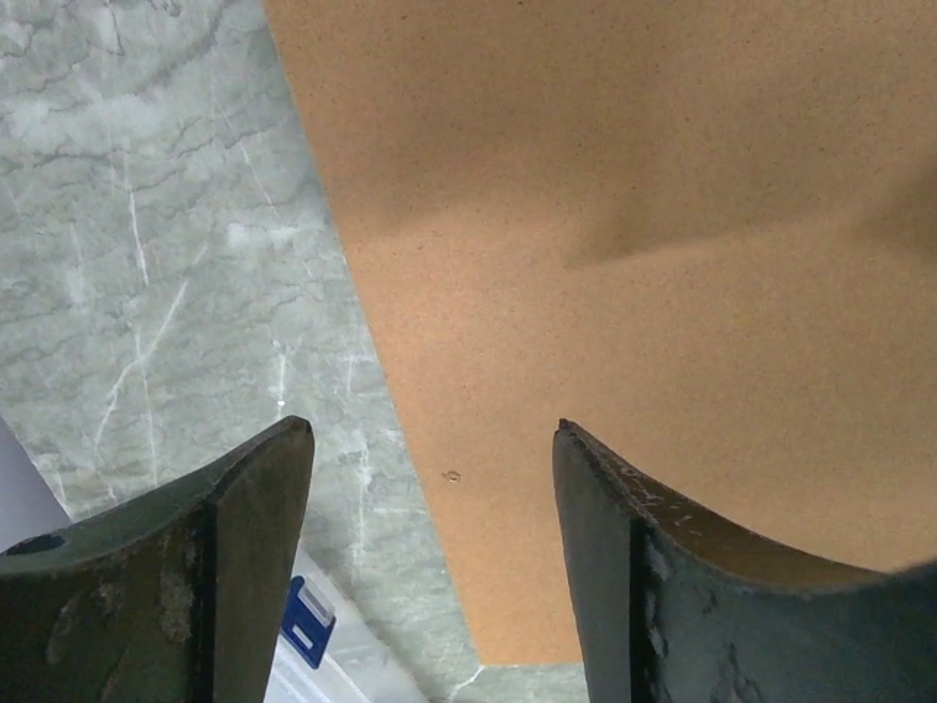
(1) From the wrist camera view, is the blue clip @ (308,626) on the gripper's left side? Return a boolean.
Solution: true
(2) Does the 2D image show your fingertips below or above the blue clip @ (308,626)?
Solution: above
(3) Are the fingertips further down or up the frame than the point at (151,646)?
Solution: up
